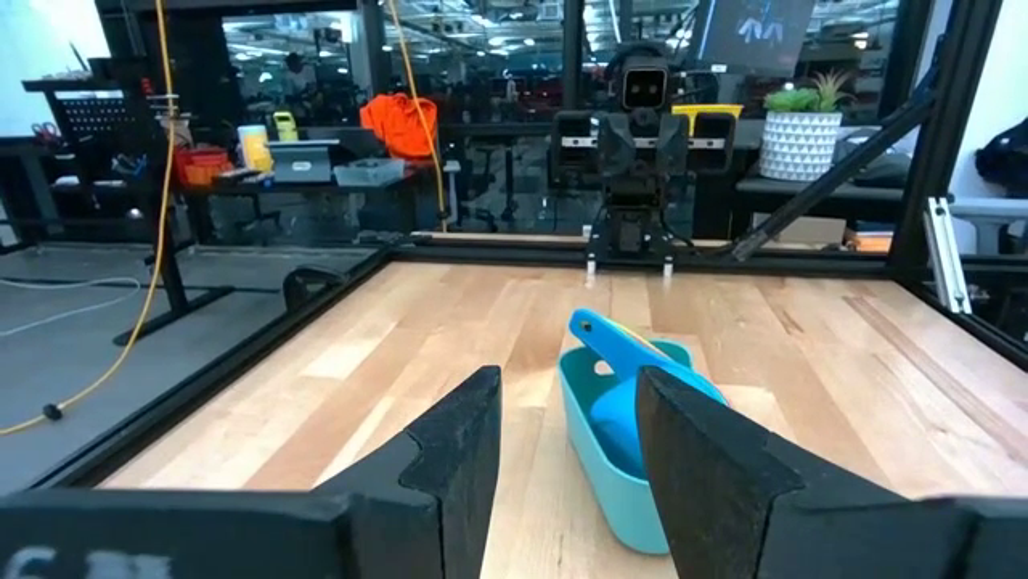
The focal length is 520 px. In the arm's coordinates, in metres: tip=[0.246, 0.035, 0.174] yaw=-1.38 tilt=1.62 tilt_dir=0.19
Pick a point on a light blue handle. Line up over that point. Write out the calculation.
Light blue handle: at (619, 343)
Spot straight below the gripper: below the picture
Error right in the picture ~ 0.056 m
Error up in the picture ~ 0.225 m
Picture right, in the arm's axes = (cos(yaw), sin(yaw)) = (cos(-1.38), sin(-1.38)) = (0.190, -0.982)
Picture up, in the arm's axes = (-sin(yaw), cos(yaw)) = (0.982, 0.190)
Move = error right * picture right + error up * picture up = 0.056 * (0.190, -0.982) + 0.225 * (0.982, 0.190) = (0.232, -0.012) m
New position = tip + move = (0.246, 0.035) + (0.232, -0.012) = (0.478, 0.023) m
Distance to move = sqrt(0.232**2 + (-0.012)**2) = 0.232 m
Lined up before moving (within 0.02 m)? 0.232 >= 0.02, so no
